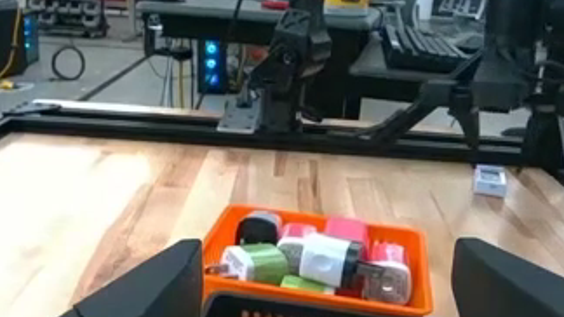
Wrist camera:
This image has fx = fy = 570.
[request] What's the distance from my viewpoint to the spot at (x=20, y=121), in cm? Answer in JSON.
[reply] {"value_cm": 75.2}
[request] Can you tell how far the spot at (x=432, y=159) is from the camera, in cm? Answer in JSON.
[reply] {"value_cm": 75.7}
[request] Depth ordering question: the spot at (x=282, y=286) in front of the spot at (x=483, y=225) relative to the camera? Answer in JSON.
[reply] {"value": true}
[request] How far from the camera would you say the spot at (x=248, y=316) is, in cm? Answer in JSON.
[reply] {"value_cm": 33.4}
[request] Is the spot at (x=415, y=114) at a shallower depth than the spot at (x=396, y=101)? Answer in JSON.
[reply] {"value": true}
